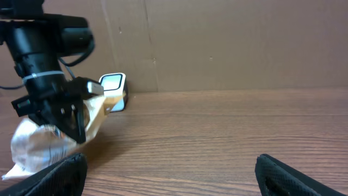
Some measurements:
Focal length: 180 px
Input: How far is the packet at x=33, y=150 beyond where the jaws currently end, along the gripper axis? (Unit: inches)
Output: Close to 5.1 inches.
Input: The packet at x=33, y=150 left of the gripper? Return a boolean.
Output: True
